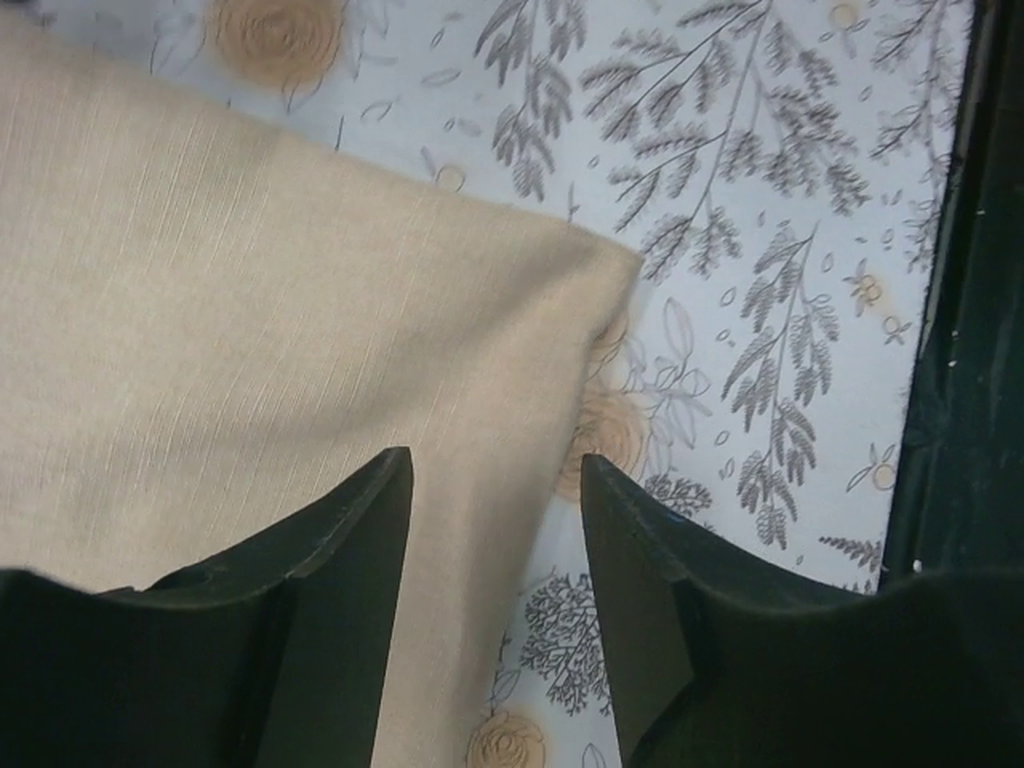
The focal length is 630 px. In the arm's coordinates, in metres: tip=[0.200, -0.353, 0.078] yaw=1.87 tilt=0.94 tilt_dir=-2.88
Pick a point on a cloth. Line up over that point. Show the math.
Cloth: at (244, 311)
Where the gripper would land: (487, 456)
Gap right in the picture ≈ -0.077 m
Gap up in the picture ≈ 0.046 m
Picture right, in the arm's axes = (cos(yaw), sin(yaw)) = (cos(1.87), sin(1.87)) = (-0.295, 0.956)
Picture up, in the arm's axes = (-sin(yaw), cos(yaw)) = (-0.956, -0.295)
Move = gap right × picture right + gap up × picture up = -0.077 × (-0.295, 0.956) + 0.046 × (-0.956, -0.295) = (-0.021, -0.087) m
Target = tip + move = (0.200, -0.353) + (-0.021, -0.087) = (0.179, -0.440) m
Length of the move = √((-0.021)² + (-0.087)²) = 0.089 m
Lined up before the move (within 0.02 m)? 0.089 ≥ 0.02, so no
